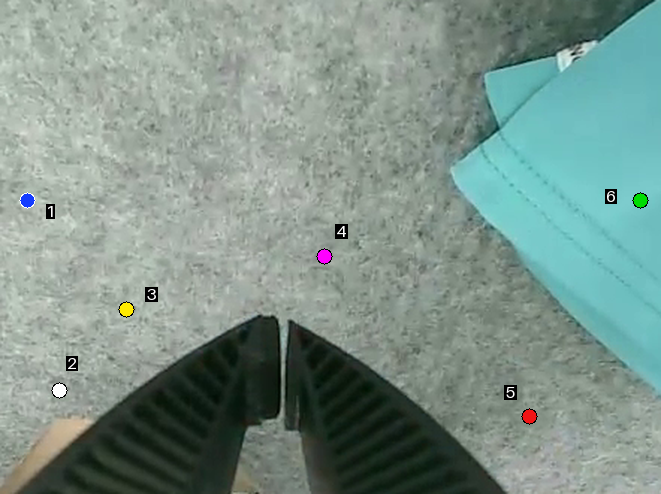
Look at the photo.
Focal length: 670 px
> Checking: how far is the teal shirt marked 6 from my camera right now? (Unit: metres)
0.173 meters
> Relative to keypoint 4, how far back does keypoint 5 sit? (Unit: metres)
0.033 meters
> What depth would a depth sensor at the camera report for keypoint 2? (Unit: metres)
0.246 meters
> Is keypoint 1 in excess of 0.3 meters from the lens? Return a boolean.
false
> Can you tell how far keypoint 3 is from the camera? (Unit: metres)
0.226 meters
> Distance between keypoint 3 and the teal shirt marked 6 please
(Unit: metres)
0.160 meters
